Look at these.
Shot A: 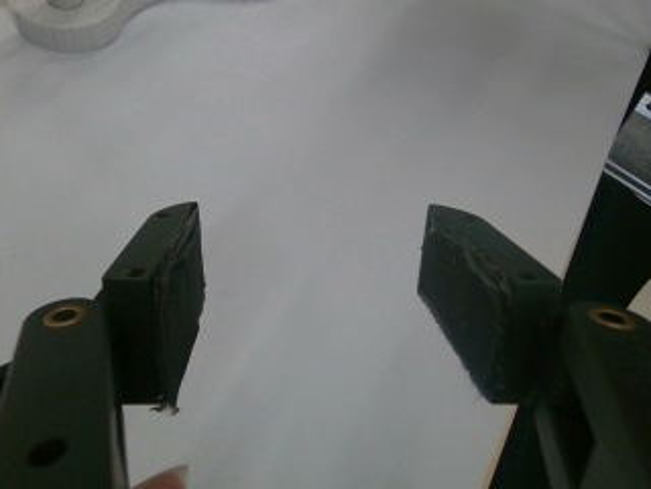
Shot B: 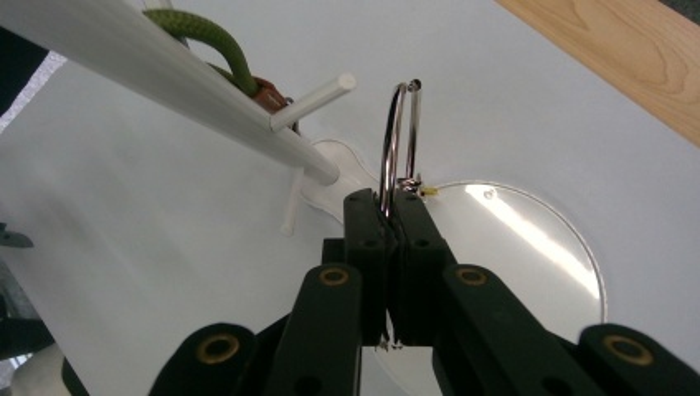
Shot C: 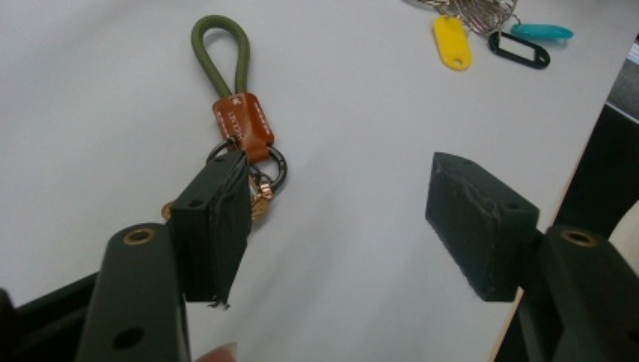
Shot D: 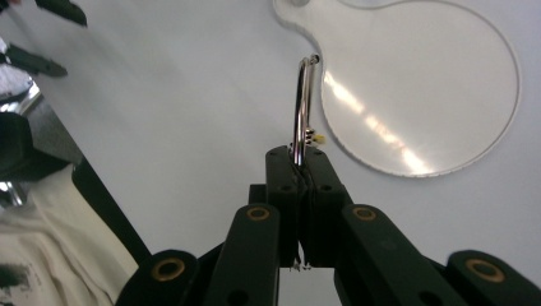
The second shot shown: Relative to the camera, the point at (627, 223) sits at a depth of 0.25 m.
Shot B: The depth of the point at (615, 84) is 0.28 m.
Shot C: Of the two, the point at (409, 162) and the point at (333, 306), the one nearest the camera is the point at (333, 306).
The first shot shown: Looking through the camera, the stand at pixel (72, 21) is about 0.23 m away.
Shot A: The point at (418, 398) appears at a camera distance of 0.20 m.
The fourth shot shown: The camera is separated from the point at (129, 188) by 0.33 m.
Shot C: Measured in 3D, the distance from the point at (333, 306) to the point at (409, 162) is 0.09 m.
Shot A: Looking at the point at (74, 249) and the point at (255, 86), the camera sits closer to the point at (74, 249).
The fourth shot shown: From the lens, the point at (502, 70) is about 0.25 m away.
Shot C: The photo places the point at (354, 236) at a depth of 0.17 m.
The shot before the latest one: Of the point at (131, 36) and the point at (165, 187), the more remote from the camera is the point at (131, 36).
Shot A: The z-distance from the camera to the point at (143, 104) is 0.23 m.
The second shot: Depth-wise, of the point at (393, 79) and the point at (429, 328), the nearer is the point at (429, 328).
